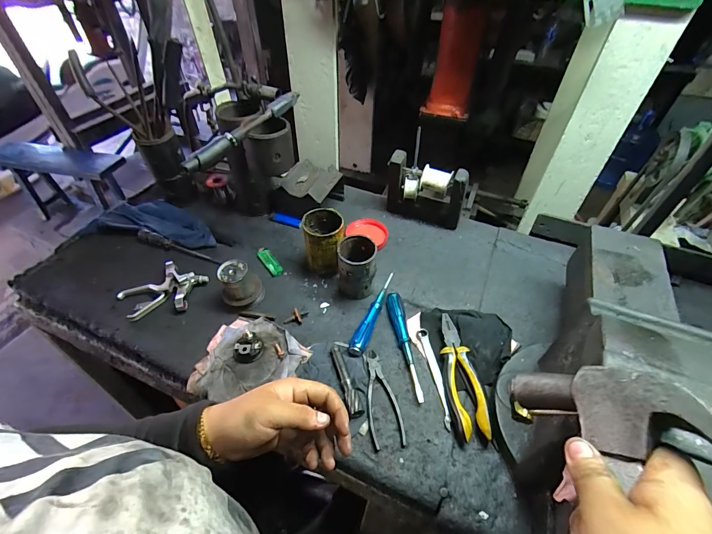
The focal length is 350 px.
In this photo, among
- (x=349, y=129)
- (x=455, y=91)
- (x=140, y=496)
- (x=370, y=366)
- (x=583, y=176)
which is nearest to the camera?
(x=140, y=496)

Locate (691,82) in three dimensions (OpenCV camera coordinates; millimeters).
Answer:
(1885, -1037, 1936)

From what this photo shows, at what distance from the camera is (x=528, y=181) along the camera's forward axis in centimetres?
109.9

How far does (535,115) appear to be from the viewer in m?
2.27

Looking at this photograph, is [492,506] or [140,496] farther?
[492,506]

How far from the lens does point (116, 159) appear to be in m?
2.31

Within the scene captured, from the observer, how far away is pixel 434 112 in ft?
2.91

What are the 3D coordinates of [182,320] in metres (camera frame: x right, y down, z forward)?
(-0.319, 0.098, 0.636)

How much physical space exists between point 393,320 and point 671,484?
0.45 meters

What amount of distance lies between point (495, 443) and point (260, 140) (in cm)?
60.1

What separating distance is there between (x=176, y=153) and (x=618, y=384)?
0.83 metres

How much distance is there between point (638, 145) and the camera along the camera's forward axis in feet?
6.97

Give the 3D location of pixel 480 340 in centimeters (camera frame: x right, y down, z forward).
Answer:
(20.5, 12.0, 56.6)

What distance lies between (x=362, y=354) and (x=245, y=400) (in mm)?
279

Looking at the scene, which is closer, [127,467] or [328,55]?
[127,467]

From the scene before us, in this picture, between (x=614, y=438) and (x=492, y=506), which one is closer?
(x=614, y=438)

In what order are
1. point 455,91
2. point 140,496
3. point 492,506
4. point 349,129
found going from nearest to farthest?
point 140,496
point 492,506
point 455,91
point 349,129

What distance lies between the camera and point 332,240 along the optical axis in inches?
24.44

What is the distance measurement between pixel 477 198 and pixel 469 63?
390 mm

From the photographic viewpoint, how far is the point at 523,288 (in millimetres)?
669

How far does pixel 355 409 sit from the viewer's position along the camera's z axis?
492 millimetres

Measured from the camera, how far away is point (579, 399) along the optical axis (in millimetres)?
220

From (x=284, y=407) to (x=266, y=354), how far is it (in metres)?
0.28
